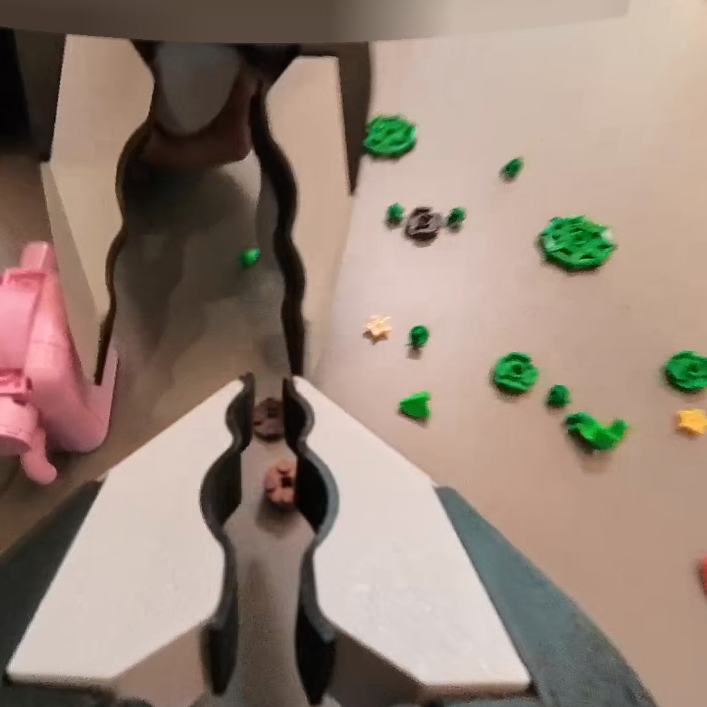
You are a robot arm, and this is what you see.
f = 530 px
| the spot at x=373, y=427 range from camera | 200 millimetres |
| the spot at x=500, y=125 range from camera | 299 millimetres |
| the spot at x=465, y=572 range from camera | 77 millimetres |
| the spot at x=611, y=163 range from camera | 286 millimetres |
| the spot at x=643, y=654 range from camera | 164 millimetres |
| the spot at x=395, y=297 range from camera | 234 millimetres |
